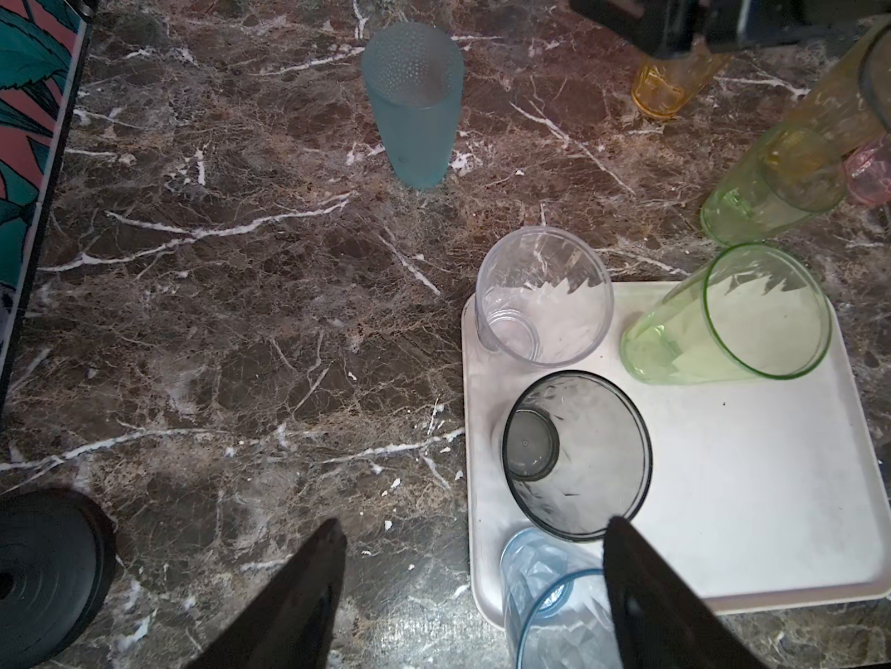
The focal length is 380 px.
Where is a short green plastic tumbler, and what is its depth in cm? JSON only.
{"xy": [412, 59], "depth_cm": 29.7}
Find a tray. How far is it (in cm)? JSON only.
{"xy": [765, 517], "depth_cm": 33.7}
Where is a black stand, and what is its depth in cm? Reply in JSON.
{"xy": [30, 561], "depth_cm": 27.2}
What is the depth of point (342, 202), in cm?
38.2
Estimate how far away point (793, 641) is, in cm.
31.6
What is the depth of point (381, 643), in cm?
29.3
